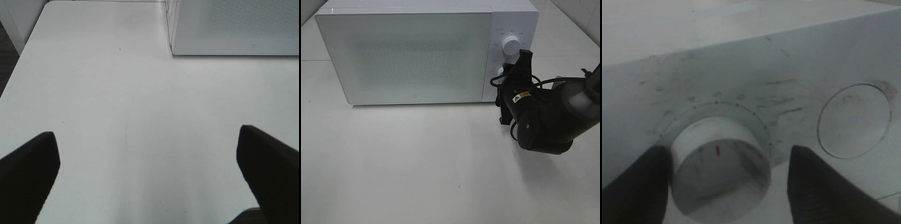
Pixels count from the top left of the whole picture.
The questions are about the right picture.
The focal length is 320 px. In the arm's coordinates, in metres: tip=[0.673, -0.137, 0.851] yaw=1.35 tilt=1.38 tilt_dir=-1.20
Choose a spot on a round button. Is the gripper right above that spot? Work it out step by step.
Round button: at (853, 119)
Going straight down, the gripper lands at: (725, 170)
Gap right in the picture ≈ -0.011 m (measured parallel to the ground, though from here the point appears right of the landing spot)
Gap up in the picture ≈ -0.002 m
Picture right, in the arm's axes = (cos(yaw), sin(yaw)) = (cos(1.35), sin(1.35)) = (0.219, 0.976)
Picture up, in the arm's axes = (-sin(yaw), cos(yaw)) = (-0.976, 0.219)
Move = gap right × picture right + gap up × picture up = -0.011 × (0.219, 0.976) + (-0.002) × (-0.976, 0.219) = (0.000, -0.011) m
New position = tip + move = (0.673, -0.137) + (0.000, -0.011) = (0.673, -0.148) m
Length of the move = √(0.000² + (-0.011)²) = 0.011 m
Lined up (within 0.02 m)? 0.011 < 0.02, so yes
